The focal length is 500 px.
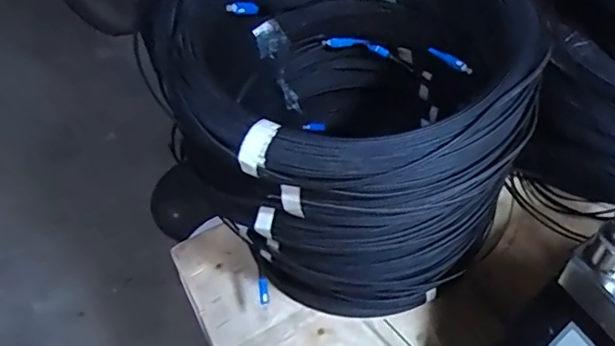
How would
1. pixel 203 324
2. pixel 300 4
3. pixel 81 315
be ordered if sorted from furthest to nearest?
1. pixel 81 315
2. pixel 203 324
3. pixel 300 4

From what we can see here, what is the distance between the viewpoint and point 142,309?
1734 millimetres

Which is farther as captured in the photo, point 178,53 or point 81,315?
point 81,315

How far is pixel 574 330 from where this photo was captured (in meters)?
0.386

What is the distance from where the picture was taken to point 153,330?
173.0 centimetres

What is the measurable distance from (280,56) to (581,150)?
0.410 m

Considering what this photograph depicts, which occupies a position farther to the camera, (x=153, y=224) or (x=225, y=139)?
(x=153, y=224)

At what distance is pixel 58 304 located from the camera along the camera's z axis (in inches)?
65.26

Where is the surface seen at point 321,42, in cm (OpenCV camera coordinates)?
(1.7, -15.3, 58.9)

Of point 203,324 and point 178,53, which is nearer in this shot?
point 178,53

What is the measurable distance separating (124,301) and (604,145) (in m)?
1.534

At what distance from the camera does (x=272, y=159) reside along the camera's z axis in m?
0.341

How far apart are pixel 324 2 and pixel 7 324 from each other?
152.5 centimetres

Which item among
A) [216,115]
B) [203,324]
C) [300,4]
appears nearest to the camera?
[216,115]

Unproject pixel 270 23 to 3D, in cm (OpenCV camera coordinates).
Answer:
(-3.8, -16.0, 54.2)

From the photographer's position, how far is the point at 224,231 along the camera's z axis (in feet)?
2.282

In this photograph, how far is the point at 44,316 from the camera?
1629 millimetres

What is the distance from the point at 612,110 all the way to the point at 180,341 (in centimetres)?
151.5

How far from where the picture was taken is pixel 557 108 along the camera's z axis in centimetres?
60.6

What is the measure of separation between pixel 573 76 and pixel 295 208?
41.2 centimetres

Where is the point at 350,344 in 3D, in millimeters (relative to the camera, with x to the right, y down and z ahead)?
(51, 194, 584)

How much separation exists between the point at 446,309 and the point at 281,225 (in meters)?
0.312

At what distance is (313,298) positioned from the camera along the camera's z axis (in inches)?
23.29
